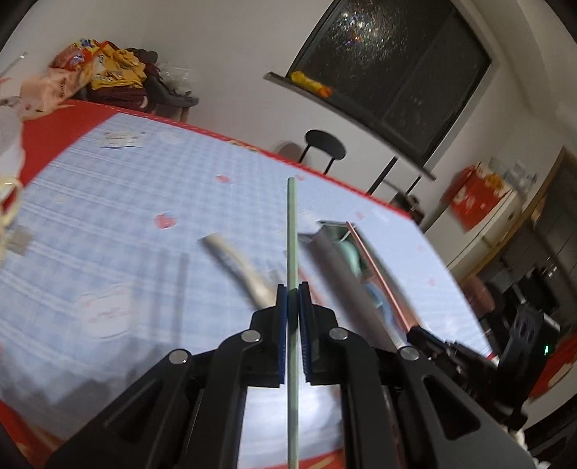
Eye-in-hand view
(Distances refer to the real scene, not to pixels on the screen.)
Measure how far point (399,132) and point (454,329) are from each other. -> Best guess: 156.7 cm.
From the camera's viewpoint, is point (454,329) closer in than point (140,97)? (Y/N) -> Y
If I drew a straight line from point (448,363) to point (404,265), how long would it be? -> Approximately 38.2 cm.
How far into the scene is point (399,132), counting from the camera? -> Roughly 150.7 cm from the viewpoint.
